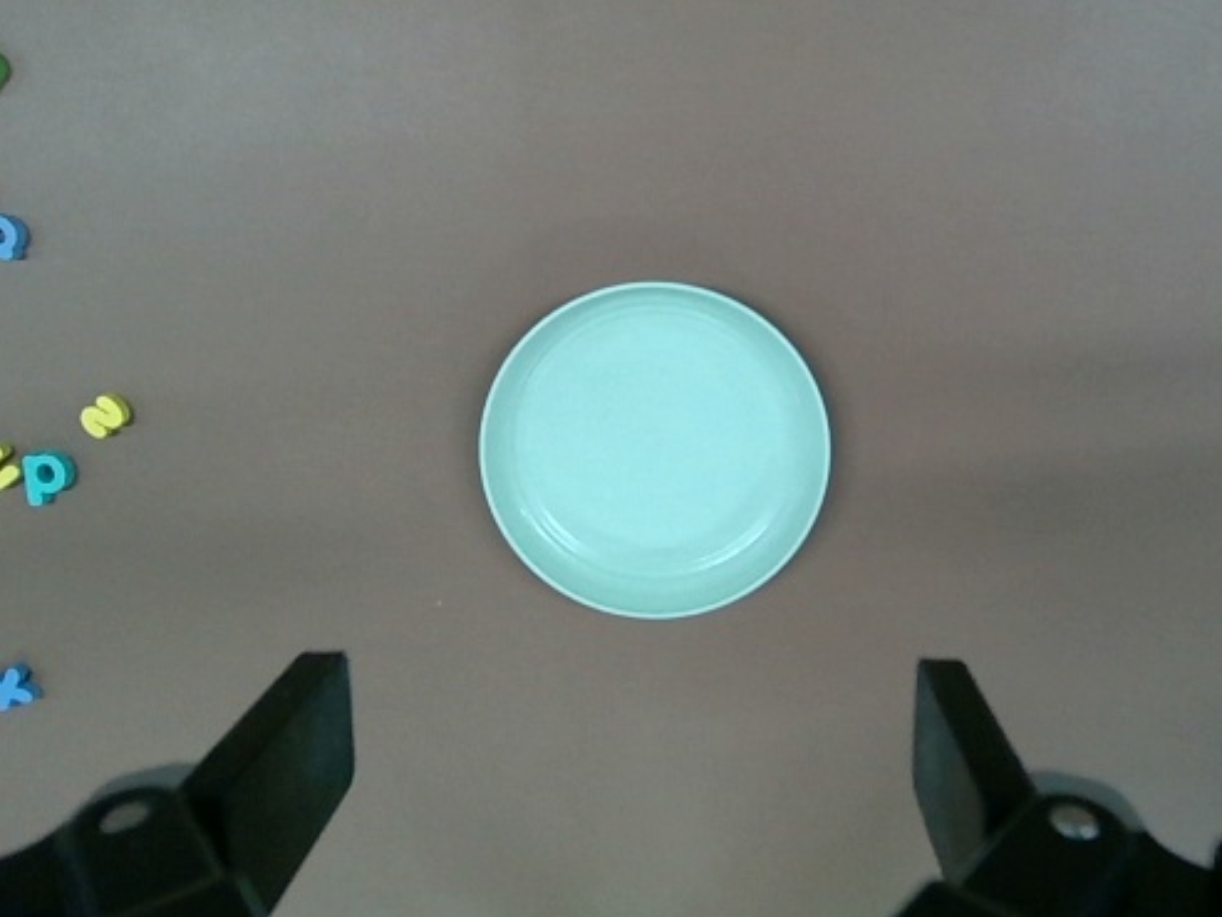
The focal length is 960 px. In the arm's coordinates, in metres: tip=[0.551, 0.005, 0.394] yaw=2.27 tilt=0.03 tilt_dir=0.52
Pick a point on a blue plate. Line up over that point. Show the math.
Blue plate: pixel (658, 432)
Spot straight below the gripper: (683, 337)
Gap right in the picture ≈ -0.016 m
Gap up in the picture ≈ -0.057 m
Picture right, in the arm's axes = (cos(yaw), sin(yaw)) = (cos(2.27), sin(2.27)) = (-0.644, 0.765)
Picture up, in the arm's axes = (-sin(yaw), cos(yaw)) = (-0.765, -0.644)
Move = gap right × picture right + gap up × picture up = -0.016 × (-0.644, 0.765) + (-0.057) × (-0.765, -0.644) = (0.054, 0.024) m
New position = tip + move = (0.551, 0.005) + (0.054, 0.024) = (0.605, 0.029) m
Distance to move = √(0.054² + 0.024²) = 0.059 m
Lined up to begin with (within 0.02 m)? 0.059 ≥ 0.02, so no
